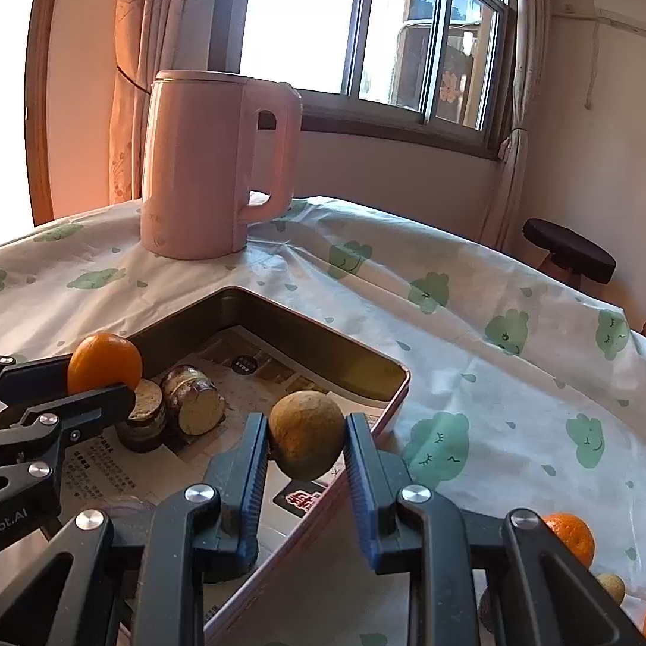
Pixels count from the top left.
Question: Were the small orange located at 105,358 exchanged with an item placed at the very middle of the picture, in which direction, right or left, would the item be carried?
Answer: Left

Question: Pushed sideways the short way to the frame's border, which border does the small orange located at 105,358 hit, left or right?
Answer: Left

